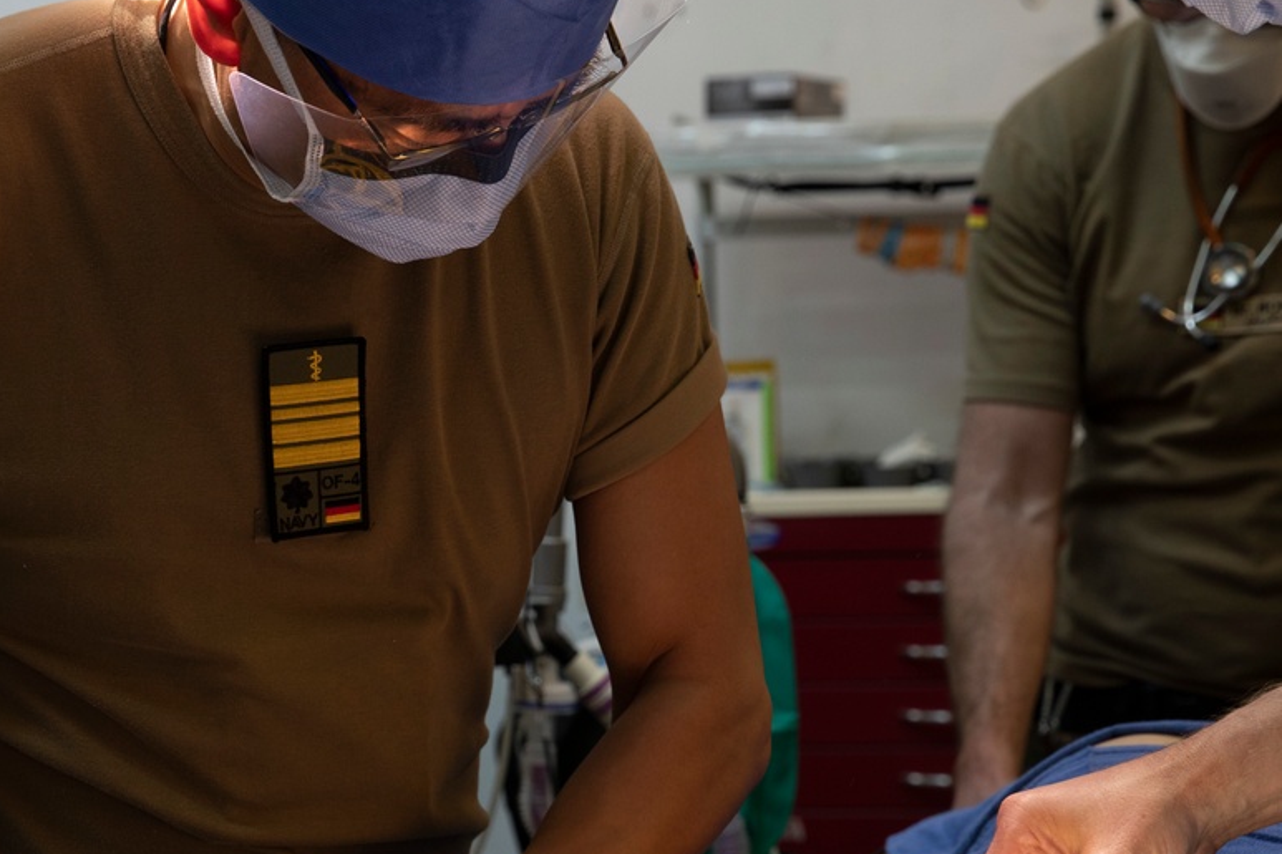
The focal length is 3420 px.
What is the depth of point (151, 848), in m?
1.719
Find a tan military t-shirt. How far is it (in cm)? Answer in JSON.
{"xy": [146, 508], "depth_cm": 167.7}
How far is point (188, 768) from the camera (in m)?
1.703
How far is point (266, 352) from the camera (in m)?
1.684
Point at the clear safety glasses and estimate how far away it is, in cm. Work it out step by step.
Location: (433, 130)
Endpoints: (254, 145), (680, 5)
Apparent span = √((680 - 254)² + (145 - 5)²) = 448 px
Real span ≈ 21.1 cm
Distance = focal length × real span / apparent span = 3420 × 21.1 / 448 = 161.1 cm
